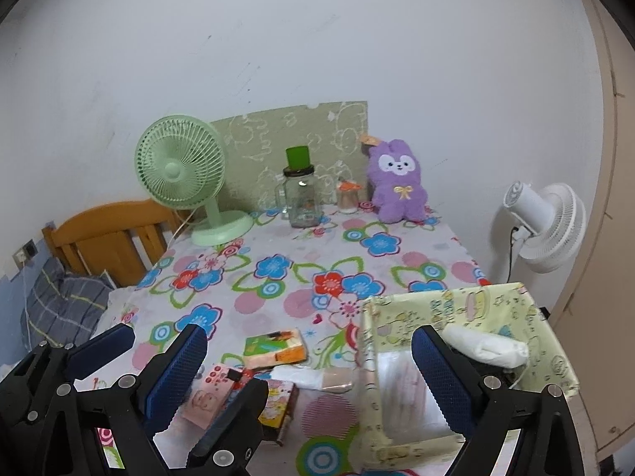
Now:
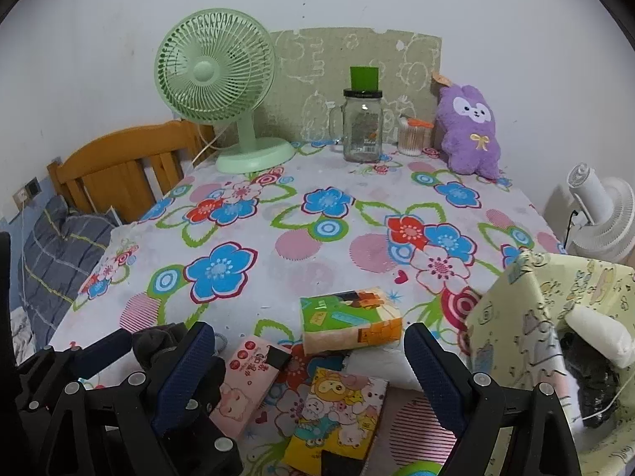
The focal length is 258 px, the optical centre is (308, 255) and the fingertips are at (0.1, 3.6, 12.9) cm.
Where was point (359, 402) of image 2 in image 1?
[276, 395]
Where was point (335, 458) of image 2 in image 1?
[261, 426]
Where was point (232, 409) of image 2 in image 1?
[207, 405]
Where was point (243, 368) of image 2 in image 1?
[213, 381]
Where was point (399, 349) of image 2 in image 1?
[305, 365]
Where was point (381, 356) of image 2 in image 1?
[292, 369]
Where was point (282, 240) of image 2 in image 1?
[239, 300]
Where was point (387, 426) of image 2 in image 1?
[299, 411]
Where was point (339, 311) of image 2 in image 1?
[265, 343]
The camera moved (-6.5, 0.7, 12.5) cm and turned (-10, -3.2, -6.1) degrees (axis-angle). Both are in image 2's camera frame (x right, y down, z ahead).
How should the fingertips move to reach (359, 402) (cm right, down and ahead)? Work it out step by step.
Same point in image 1: (276, 395)
Lens distortion: too large to triangulate
Depth ≈ 14.0 cm
Right of the camera ≈ 3.2 cm
Down from the camera ≈ 9.2 cm
Offset = (right, down, depth) − fingertips = (3.2, 9.2, 14.0) − (0.1, 3.6, 12.9) = (3.1, 5.6, 1.1) cm
Between the fingers? no
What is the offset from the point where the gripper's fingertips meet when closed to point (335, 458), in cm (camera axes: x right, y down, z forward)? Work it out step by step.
Same point in image 1: (261, 426)
Lens distortion: large, but it mostly cancels out here
Corrected for the turn = (261, 426) rotated by (10, 3.2, 6.1) degrees = (265, 362)
Shift in y = 362 − 458 = -96 px
Pixels from centre = 362 − 255 = 107 px
Depth = (focal length × move down − pixels from centre × move ahead) ÷ shift = (258 × 0.7 − 107 × 12.5) ÷ (-96) = (180.6 − 1337.5) ÷ (-96) = -1156.9 ÷ (-96) = 12.1 cm
Right of the camera ≈ 1.6 cm
Down from the camera ≈ 12.4 cm
Offset = (right, down, depth) − fingertips = (1.6, 12.4, 12.1) − (0.1, 3.6, 12.9) = (1.5, 8.8, -0.8) cm
Between the fingers? no
